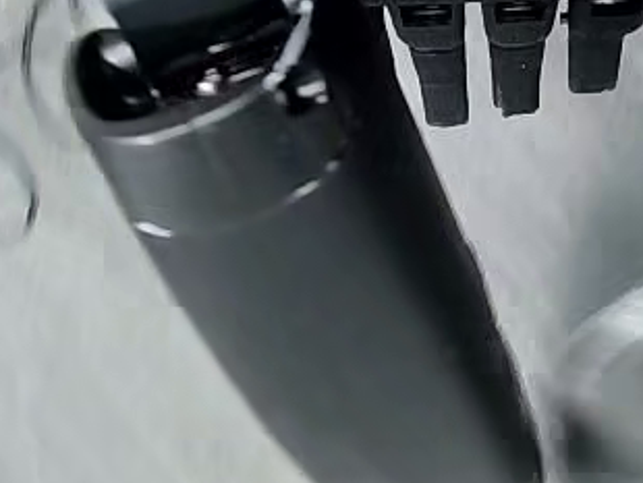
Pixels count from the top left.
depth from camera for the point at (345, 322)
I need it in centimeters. Approx. 7.4 cm.
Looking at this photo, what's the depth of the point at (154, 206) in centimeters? Approx. 6.7 cm.
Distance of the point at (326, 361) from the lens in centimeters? Approx. 7.8 cm.
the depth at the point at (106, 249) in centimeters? Approx. 84.6 cm.
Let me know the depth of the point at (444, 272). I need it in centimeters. Approx. 7.6 cm.
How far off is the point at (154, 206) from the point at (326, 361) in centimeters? Approx. 2.7 cm.
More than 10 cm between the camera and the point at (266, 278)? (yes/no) No.
